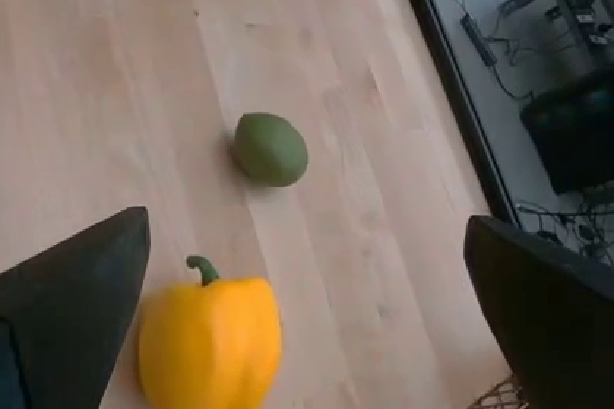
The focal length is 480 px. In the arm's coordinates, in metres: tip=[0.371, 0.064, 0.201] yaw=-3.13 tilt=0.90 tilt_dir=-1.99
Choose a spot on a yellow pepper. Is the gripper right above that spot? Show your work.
Yellow pepper: pixel (209, 330)
Going straight down, the gripper lands at: (120, 314)
Gap right in the image: about 0.031 m
Gap up in the image: about -0.012 m
Image right, in the arm's axes = (cos(yaw), sin(yaw)) = (cos(-3.13), sin(-3.13)) = (-1.000, -0.012)
Image up, in the arm's axes = (-sin(yaw), cos(yaw)) = (0.012, -1.000)
Move = gap right * image right + gap up * image up = 0.031 * (-1.000, -0.012) + (-0.012) * (0.012, -1.000) = (-0.031, 0.012) m
Goal = tip + move = (0.371, 0.064) + (-0.031, 0.012) = (0.340, 0.076) m
Distance to move = sqrt((-0.031)^2 + 0.012^2) = 0.033 m
Lined up (within 0.02 m)? 0.033 >= 0.02, so no
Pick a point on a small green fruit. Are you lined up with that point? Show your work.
Small green fruit: pixel (271, 152)
Going straight down, the gripper lands at: (120, 314)
Gap right in the image: about 0.083 m
Gap up in the image: about 0.109 m
Image right, in the arm's axes = (cos(yaw), sin(yaw)) = (cos(-3.13), sin(-3.13)) = (-1.000, -0.012)
Image up, in the arm's axes = (-sin(yaw), cos(yaw)) = (0.012, -1.000)
Move = gap right * image right + gap up * image up = 0.083 * (-1.000, -0.012) + 0.109 * (0.012, -1.000) = (-0.082, -0.110) m
Goal = tip + move = (0.371, 0.064) + (-0.082, -0.110) = (0.289, -0.046) m
Distance to move = sqrt((-0.082)^2 + (-0.110)^2) = 0.137 m
Lined up (within 0.02 m)? 0.137 >= 0.02, so no
